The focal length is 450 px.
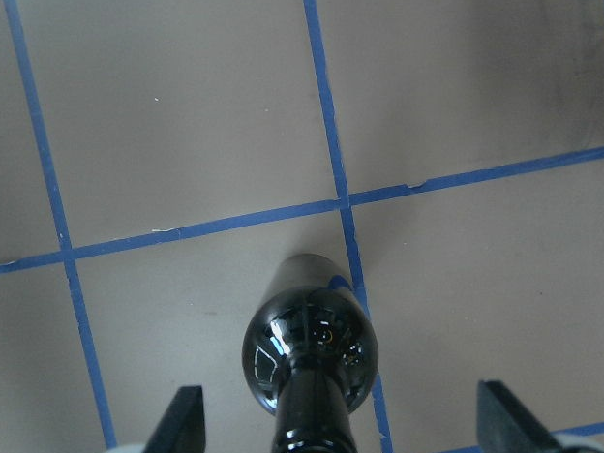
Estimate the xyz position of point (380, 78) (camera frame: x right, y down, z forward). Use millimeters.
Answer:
(65, -122, 368)

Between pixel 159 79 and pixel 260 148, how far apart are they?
10.1 centimetres

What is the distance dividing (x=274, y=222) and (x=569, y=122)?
10.25 inches

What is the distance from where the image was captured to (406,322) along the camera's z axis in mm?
386

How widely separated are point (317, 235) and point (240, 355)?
0.12 m

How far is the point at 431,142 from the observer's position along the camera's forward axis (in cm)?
37.2

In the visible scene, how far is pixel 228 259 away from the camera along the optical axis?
0.38m

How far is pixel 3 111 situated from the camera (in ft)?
1.23

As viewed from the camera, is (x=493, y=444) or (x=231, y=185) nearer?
(x=493, y=444)

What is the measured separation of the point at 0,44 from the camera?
371 millimetres

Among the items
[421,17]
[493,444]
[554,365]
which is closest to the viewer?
[493,444]

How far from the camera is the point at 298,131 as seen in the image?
37.3 cm

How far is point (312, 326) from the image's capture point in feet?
0.70

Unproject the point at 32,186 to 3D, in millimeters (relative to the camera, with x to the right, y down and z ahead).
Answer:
(-229, -34, 381)

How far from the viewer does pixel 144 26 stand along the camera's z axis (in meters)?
0.37

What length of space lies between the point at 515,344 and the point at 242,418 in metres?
0.25

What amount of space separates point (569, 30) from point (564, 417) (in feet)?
1.09

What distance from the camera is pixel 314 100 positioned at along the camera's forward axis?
371 mm

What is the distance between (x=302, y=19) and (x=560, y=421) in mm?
412

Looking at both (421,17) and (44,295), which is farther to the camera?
(44,295)

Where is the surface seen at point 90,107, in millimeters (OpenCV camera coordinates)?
(-177, -99, 375)

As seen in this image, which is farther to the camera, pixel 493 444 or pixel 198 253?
pixel 198 253

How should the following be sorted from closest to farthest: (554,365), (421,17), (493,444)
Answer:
1. (493,444)
2. (421,17)
3. (554,365)
